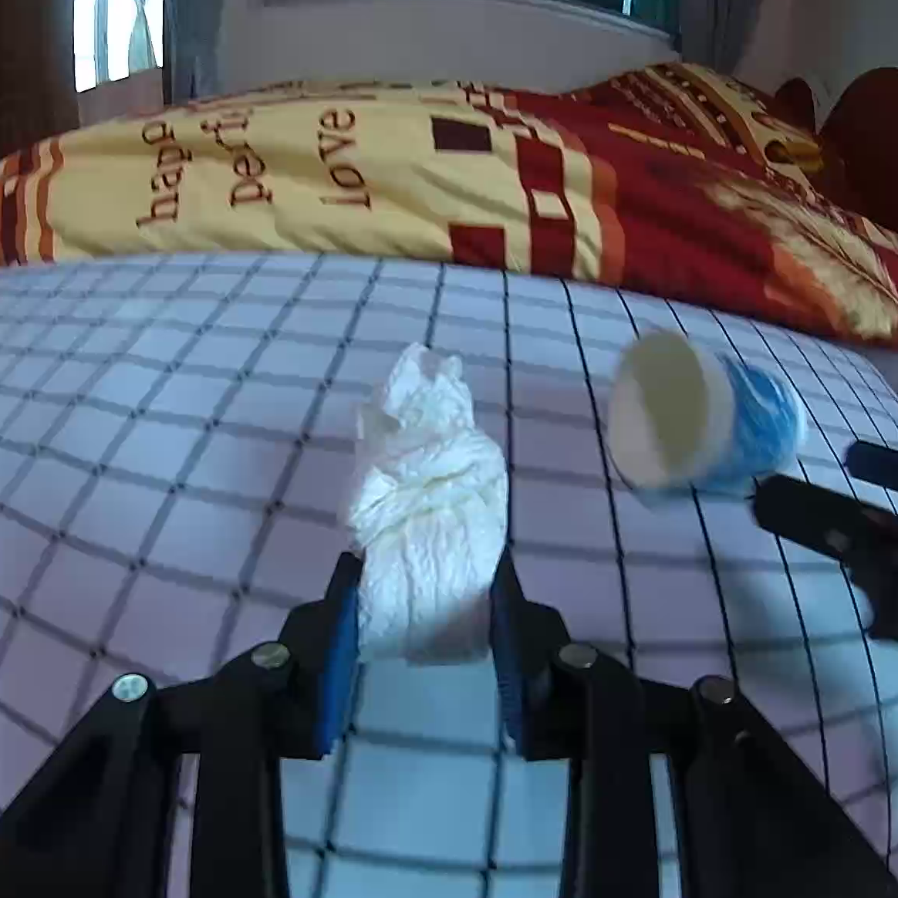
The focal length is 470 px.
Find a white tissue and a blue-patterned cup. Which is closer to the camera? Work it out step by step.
White tissue: pixel (428, 493), depth ≈ 11.0 cm
Blue-patterned cup: pixel (690, 413), depth ≈ 15.8 cm
Compare the depths: 11.0 < 15.8
Closer to the camera: white tissue
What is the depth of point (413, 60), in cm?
125.9
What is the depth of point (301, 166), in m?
0.328
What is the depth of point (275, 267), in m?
0.321
